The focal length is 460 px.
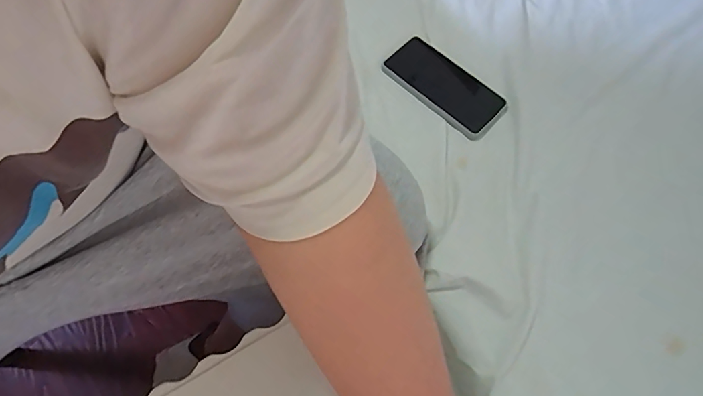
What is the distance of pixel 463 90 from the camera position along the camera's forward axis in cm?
62.5

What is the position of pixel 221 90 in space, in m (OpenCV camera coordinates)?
(-0.049, -0.040, 0.170)

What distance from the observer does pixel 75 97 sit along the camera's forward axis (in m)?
0.189

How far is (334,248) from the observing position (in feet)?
0.716

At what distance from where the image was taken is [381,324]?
240 mm

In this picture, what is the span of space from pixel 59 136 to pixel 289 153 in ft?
0.354

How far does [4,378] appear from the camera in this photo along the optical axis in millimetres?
787

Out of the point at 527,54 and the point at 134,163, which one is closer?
the point at 134,163

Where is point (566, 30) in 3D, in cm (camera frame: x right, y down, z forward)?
(31.0, -24.3, 68.6)

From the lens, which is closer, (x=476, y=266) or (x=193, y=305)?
(x=476, y=266)

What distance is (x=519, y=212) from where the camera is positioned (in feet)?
1.865

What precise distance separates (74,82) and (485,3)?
630mm

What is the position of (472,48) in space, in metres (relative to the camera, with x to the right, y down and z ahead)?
(0.163, -0.204, 0.636)

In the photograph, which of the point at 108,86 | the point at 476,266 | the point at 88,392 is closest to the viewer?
the point at 108,86

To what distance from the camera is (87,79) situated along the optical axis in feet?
0.602

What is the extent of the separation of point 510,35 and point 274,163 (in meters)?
0.572

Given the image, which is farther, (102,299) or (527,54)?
(527,54)

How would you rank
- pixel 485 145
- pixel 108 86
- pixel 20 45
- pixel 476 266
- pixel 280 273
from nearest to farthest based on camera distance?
pixel 20 45 → pixel 108 86 → pixel 280 273 → pixel 476 266 → pixel 485 145

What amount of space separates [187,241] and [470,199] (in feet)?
1.111

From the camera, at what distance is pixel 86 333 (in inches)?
33.11

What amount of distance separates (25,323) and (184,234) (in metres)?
0.148

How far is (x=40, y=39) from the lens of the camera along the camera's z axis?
15.6 cm

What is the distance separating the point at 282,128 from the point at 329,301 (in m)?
0.094
